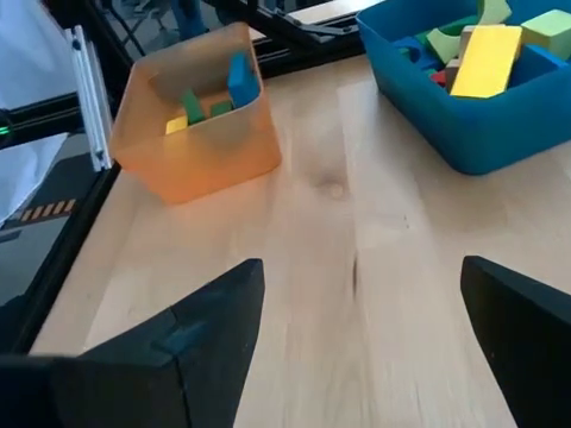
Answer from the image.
How far do I shift left or right to line up with the blue block near (243, 81)? Give it in millimetres.
83 mm to the left
Does the end effector need a leftward or rightward shift to align with the green block near (189, 101)?
left
lateral offset of the blue tray near (485, 132) from the gripper fingers? Give it in millimetres.
86 mm to the right
